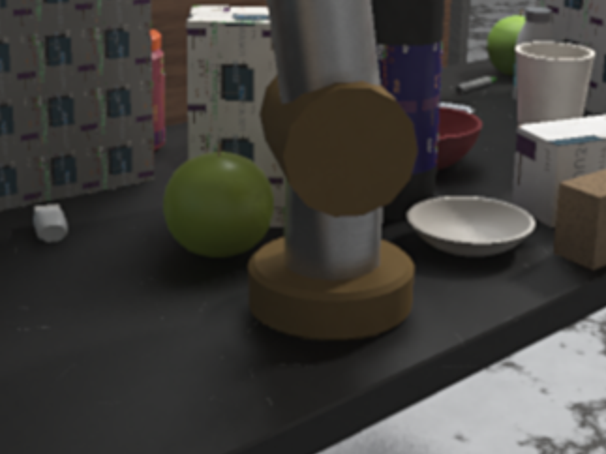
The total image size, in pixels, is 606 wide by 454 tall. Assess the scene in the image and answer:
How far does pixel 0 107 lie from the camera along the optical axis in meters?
0.951

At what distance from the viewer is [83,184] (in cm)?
101.6

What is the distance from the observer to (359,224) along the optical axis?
76.2cm

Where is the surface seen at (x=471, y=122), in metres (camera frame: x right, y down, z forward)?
(0.166, -0.102, 1.116)

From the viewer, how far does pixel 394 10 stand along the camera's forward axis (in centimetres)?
90.8

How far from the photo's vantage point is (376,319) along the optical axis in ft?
2.509

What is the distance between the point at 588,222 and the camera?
870 millimetres

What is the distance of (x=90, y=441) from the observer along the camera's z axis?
0.655m

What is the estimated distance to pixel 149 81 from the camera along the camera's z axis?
1020 mm

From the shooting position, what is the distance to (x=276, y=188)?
943 mm
